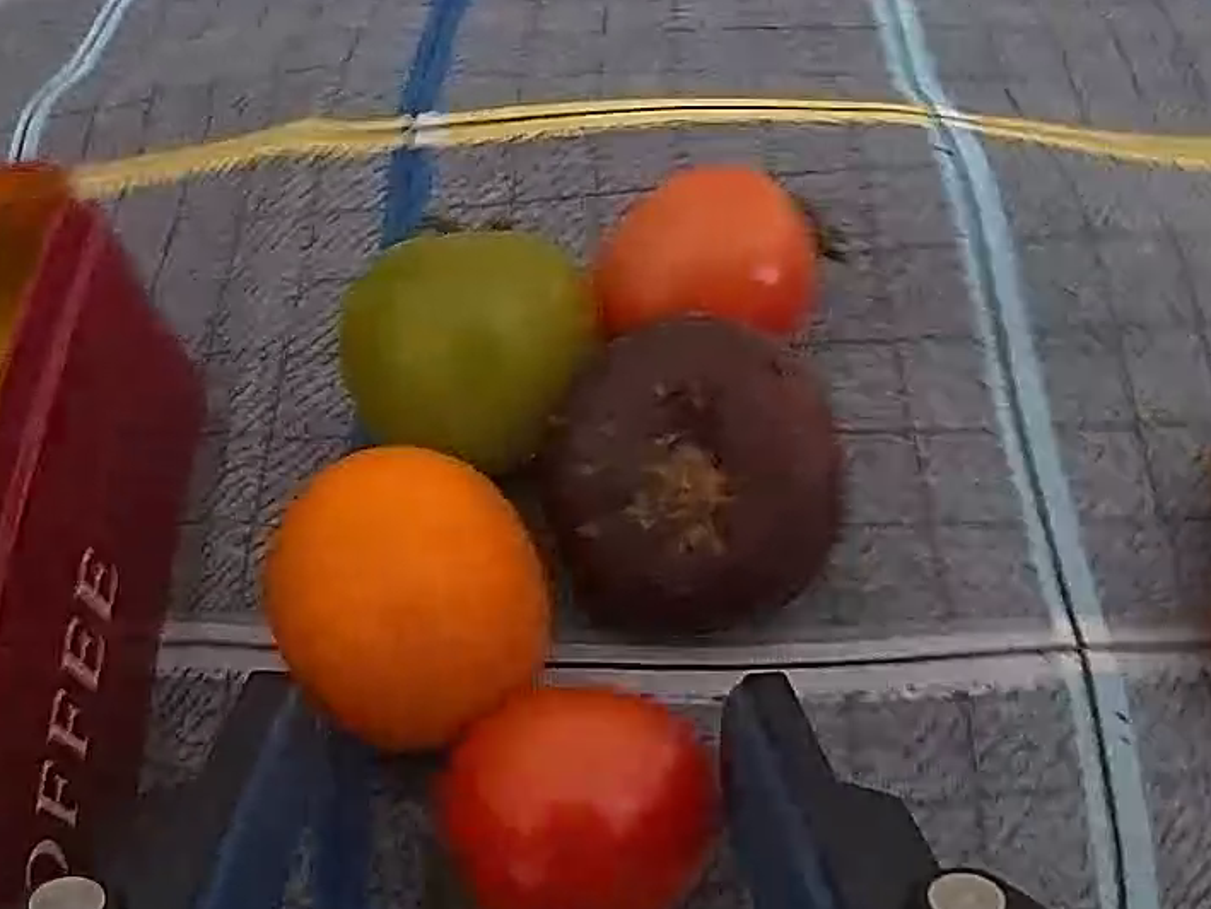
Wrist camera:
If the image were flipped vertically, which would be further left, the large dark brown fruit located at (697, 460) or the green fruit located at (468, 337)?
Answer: the green fruit
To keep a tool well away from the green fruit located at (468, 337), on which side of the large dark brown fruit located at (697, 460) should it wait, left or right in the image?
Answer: right
